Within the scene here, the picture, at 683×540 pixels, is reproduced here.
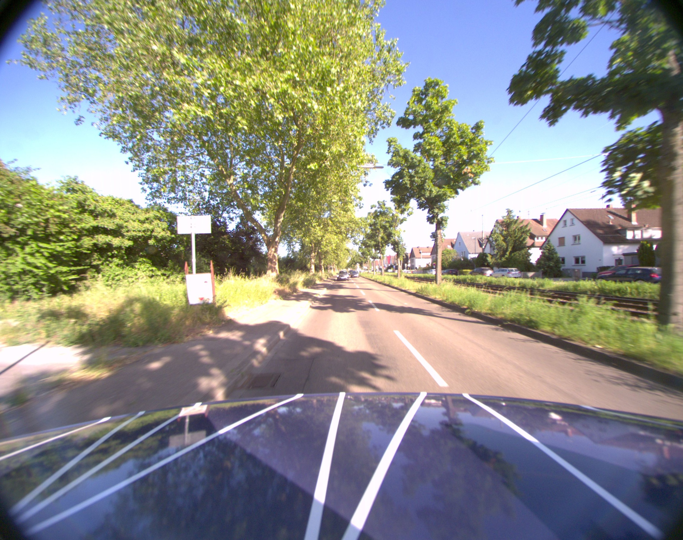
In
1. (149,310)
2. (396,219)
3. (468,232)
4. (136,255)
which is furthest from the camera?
(468,232)

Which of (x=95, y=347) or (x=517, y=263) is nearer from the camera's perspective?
(x=95, y=347)

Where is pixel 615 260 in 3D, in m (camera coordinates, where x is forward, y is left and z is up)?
(28.67, -32.60, 1.45)

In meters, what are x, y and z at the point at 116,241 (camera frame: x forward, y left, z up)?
(10.13, 9.55, 1.29)

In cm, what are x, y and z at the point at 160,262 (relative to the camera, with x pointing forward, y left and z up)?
(1334, 1017, 56)

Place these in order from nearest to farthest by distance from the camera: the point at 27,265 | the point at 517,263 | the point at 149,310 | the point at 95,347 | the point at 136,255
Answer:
the point at 95,347, the point at 149,310, the point at 27,265, the point at 136,255, the point at 517,263

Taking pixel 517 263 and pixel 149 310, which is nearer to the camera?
pixel 149 310

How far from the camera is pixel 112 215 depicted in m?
9.81

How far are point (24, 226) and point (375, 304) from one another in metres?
11.9

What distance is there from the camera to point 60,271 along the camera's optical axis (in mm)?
8017

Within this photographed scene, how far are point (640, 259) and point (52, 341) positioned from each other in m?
35.3

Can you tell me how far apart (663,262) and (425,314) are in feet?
17.6

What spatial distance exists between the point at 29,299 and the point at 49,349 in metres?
6.00

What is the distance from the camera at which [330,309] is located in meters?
10.2

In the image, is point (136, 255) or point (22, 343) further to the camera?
point (136, 255)

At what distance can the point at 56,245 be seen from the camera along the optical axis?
799cm

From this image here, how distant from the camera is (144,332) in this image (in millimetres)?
4717

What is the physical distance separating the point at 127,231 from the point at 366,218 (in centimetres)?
2612

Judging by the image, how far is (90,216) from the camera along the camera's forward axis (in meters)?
10.1

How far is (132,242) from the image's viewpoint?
1125cm

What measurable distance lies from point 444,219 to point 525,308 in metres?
7.20

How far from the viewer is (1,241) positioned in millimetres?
6703

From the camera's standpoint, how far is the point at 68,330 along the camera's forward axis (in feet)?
15.8
